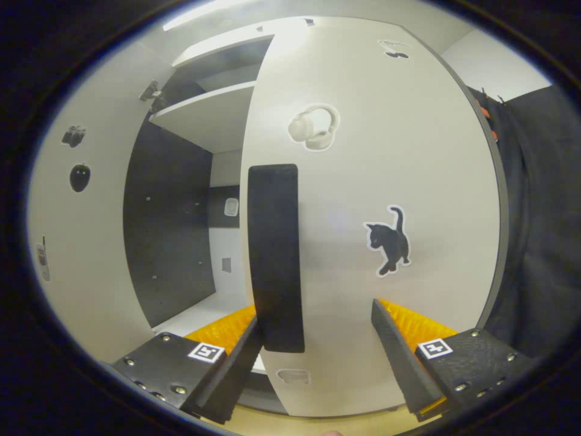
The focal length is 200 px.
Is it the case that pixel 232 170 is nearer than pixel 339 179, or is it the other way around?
pixel 339 179

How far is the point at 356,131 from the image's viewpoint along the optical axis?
14.0 centimetres

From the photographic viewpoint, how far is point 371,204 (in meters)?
0.138

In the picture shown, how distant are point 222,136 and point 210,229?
0.261 meters

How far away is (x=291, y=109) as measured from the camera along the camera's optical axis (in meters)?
0.150

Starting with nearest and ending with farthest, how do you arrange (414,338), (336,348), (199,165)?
1. (414,338)
2. (336,348)
3. (199,165)

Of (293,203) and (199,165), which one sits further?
(199,165)

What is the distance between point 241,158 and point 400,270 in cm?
46.9

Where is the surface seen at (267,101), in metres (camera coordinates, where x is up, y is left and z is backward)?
(0.127, 0.027, -0.154)

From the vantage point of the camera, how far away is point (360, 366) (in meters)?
0.133

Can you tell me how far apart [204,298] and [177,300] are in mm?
100

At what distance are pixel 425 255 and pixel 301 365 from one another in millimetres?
173

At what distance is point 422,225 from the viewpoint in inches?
5.12

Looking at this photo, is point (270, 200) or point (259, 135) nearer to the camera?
point (270, 200)

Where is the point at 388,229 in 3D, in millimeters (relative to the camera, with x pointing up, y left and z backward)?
(-10, -75, -135)

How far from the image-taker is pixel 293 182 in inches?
4.42

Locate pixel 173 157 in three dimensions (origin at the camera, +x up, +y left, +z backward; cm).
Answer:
(14.4, 25.1, -33.5)

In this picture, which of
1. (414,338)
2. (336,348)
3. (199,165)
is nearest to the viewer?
(414,338)

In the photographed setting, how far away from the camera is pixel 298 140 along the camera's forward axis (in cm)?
14.8

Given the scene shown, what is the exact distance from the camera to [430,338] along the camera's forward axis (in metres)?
0.063

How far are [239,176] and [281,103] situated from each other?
13.55 inches

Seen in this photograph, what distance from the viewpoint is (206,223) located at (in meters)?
0.465

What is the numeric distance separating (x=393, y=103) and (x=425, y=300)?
214mm
